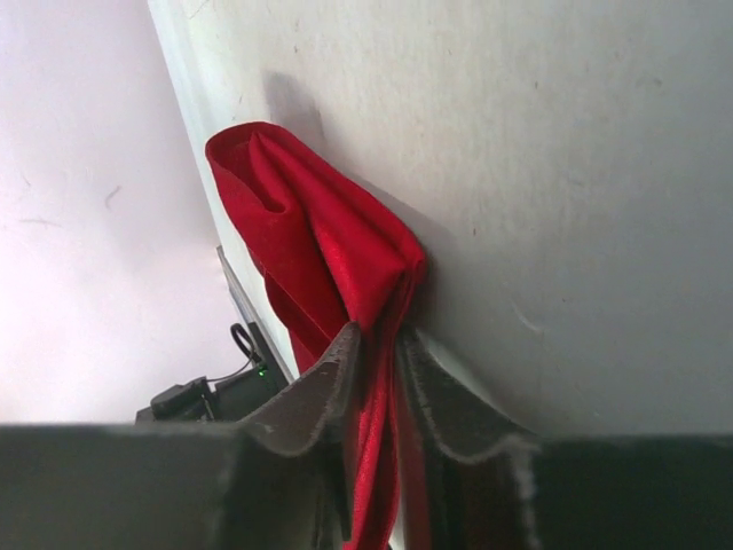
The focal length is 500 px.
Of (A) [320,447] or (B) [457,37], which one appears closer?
(A) [320,447]

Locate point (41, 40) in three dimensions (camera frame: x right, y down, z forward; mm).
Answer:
(-379, -274, 585)

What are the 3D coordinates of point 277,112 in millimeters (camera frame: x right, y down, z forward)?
(-39, -71, 217)

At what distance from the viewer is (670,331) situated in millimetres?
69

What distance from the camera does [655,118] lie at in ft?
0.20

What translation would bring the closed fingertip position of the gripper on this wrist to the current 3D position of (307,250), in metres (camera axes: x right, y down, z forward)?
(-0.023, -0.025, 0.019)

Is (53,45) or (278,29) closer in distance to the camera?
(278,29)

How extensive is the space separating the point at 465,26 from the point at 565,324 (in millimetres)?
57

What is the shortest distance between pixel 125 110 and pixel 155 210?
5.54 inches

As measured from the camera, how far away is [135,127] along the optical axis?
2.179 ft

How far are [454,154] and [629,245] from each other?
0.04m

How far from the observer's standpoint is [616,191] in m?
0.07

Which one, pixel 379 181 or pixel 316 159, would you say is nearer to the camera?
pixel 379 181

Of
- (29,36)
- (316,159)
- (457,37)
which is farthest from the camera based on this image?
(29,36)

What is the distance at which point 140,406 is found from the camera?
84.4 cm

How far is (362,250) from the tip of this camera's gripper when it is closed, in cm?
2.6

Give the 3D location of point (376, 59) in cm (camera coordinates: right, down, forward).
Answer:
(0.2, -5.4, 12.2)

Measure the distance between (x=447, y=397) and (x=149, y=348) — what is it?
812 millimetres

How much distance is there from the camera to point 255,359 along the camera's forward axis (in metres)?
0.59

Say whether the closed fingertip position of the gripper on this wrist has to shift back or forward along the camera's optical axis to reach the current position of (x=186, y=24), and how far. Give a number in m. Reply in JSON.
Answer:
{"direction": "forward", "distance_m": 0.214}

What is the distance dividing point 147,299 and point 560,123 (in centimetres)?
79.1

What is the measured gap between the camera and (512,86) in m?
0.08

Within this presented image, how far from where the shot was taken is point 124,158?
0.68 metres

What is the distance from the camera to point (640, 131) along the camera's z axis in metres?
0.06

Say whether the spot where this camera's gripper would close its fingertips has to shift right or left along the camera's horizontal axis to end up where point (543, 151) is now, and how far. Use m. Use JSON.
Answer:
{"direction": "right", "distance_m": 0.026}

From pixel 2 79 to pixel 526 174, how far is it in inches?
27.72

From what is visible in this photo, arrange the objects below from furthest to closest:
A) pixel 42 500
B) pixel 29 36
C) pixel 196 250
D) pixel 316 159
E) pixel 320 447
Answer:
pixel 196 250 → pixel 29 36 → pixel 316 159 → pixel 320 447 → pixel 42 500
